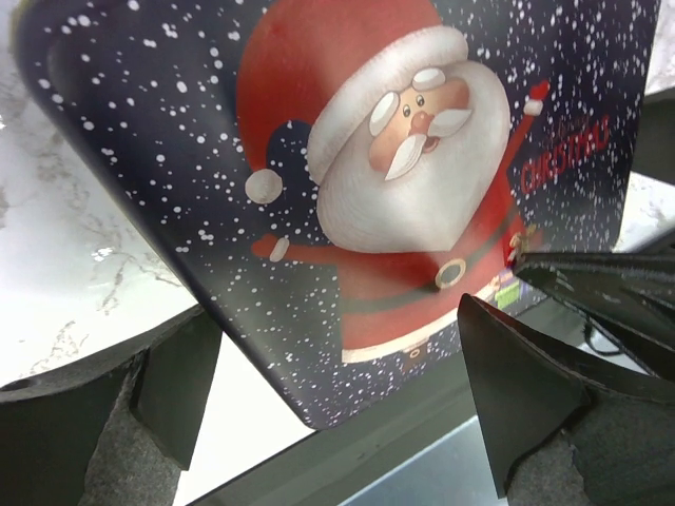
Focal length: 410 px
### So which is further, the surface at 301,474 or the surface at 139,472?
The surface at 301,474.

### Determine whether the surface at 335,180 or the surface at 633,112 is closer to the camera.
The surface at 335,180.

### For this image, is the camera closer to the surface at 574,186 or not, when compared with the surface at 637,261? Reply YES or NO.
NO.

